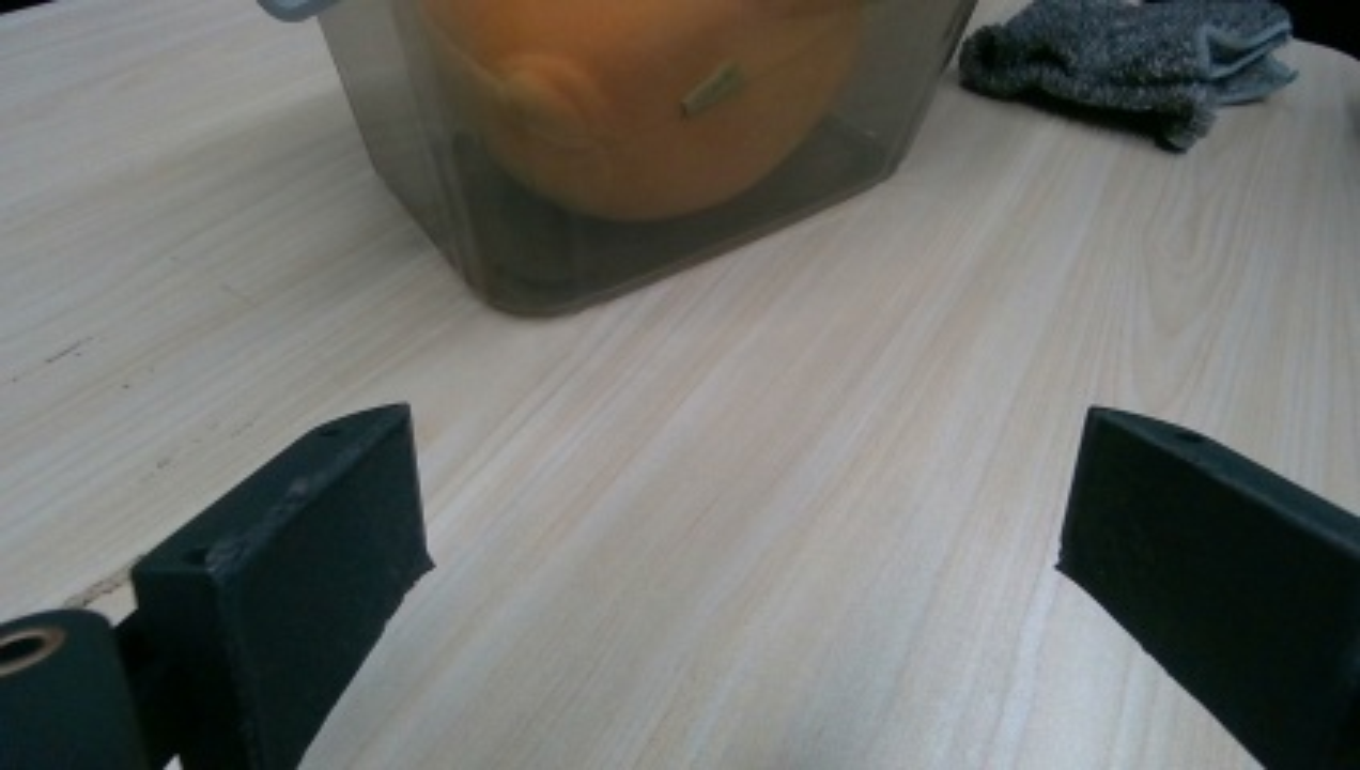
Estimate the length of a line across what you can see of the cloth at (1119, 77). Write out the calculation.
Real size: about 18.1 cm
Opposite edges: (960, 77), (1294, 77)
Apparent size = 1294 - 960 = 334 px
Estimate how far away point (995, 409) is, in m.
0.215
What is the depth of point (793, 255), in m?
0.258
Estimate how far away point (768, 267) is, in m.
0.253
